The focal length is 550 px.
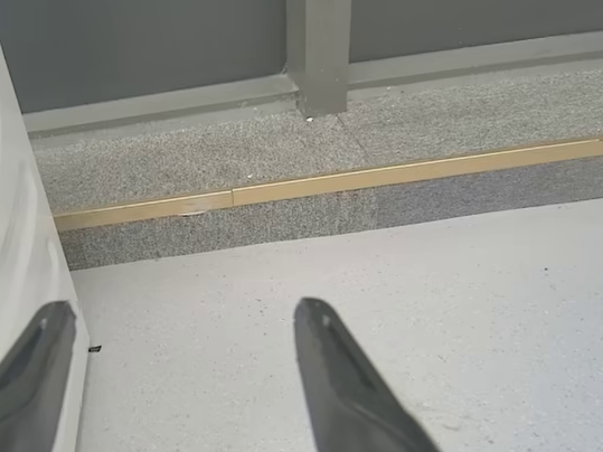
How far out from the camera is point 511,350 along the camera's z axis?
2.632ft

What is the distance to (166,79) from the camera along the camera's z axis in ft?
3.881

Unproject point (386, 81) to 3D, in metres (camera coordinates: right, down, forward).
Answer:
(0.174, -0.311, 1.285)

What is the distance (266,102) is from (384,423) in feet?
3.880

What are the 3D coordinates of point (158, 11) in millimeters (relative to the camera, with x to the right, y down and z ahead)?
(-288, -431, 1113)

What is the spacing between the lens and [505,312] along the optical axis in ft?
2.838

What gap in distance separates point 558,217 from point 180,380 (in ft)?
2.396

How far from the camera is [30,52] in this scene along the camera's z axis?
107.8 centimetres

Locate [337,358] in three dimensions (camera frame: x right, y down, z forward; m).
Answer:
(0.006, 0.023, 0.096)

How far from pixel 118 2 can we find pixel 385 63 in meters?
0.578

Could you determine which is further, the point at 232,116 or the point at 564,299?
the point at 232,116

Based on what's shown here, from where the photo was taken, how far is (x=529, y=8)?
4.335 ft

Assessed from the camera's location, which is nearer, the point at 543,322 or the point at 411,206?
the point at 543,322

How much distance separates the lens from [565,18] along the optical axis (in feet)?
4.444

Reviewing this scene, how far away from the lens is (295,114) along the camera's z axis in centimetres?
117.8

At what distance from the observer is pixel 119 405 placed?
0.688 metres

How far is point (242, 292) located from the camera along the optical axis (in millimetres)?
894

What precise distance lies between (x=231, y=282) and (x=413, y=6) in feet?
2.386

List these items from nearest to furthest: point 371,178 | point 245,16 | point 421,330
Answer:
point 421,330 < point 371,178 < point 245,16

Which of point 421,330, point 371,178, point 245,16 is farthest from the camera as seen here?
point 245,16

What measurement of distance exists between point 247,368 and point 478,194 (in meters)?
0.537

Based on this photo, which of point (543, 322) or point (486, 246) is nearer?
point (543, 322)

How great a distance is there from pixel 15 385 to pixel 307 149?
98.4 centimetres
